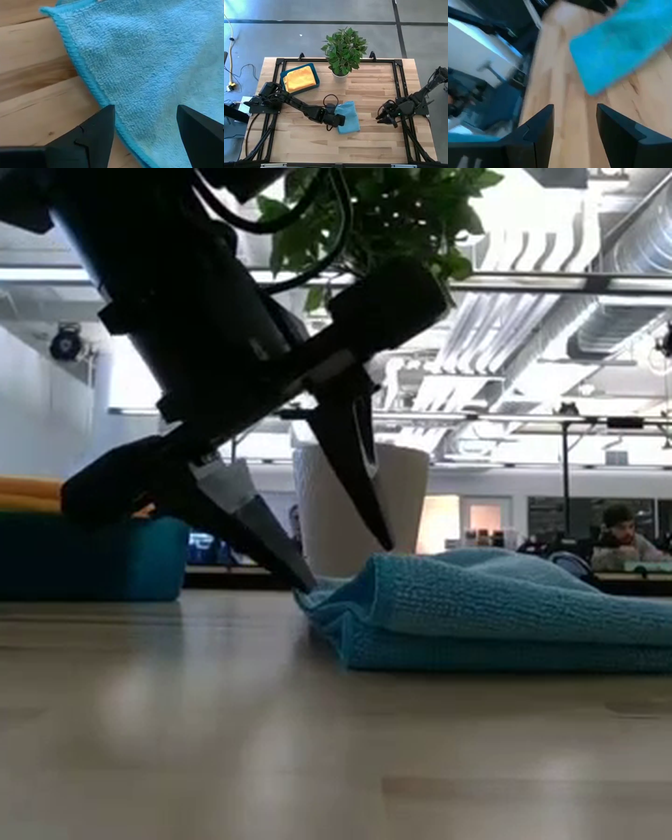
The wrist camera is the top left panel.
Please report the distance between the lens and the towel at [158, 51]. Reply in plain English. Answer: In camera coordinates, the towel at [158, 51] has a depth of 13.3 centimeters.
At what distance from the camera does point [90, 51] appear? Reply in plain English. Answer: Looking through the camera, point [90, 51] is about 11.1 centimeters away.
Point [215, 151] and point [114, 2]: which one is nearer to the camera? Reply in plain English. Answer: Of point [114, 2] and point [215, 151], the one nearer the lens is point [215, 151].
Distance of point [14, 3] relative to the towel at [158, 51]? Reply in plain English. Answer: Measured point to point, the towel at [158, 51] and point [14, 3] are 10.4 centimeters apart.
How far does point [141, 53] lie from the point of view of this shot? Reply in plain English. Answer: The depth of point [141, 53] is 12.8 centimeters.
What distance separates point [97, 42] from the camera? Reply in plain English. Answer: The depth at point [97, 42] is 11.3 centimeters.
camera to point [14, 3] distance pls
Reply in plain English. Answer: As far as I can tell, point [14, 3] is 11.3 centimeters from the camera.
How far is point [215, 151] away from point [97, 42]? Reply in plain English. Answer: The segment joining point [215, 151] and point [97, 42] has a length of 9.1 centimeters.
